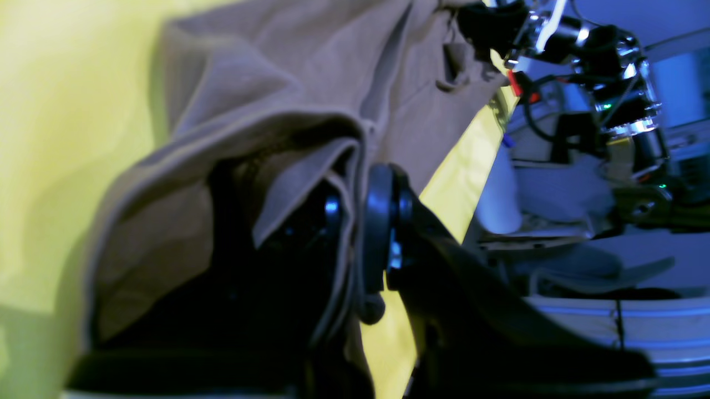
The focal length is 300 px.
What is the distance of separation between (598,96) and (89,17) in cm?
53.8

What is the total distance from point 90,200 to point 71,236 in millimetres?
13

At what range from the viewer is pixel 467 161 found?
0.35 m

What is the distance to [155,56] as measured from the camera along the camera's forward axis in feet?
0.41

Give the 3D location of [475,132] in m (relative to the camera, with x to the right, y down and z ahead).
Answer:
(0.143, -0.088, 0.377)

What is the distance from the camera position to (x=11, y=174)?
0.09 m

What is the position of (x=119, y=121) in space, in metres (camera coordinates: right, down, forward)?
(-0.093, -0.032, 0.115)

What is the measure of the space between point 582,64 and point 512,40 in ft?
0.38

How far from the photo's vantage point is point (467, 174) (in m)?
0.34

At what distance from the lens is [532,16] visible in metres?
0.38

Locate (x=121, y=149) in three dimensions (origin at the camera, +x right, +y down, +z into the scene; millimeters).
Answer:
(-92, -20, 114)

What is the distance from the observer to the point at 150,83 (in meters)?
0.12

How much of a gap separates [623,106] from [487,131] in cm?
18.6

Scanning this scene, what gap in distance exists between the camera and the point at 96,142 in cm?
11.0

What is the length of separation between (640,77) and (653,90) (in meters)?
0.02

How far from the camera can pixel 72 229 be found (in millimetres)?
102

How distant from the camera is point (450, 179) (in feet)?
1.01

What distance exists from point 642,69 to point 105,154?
0.57m
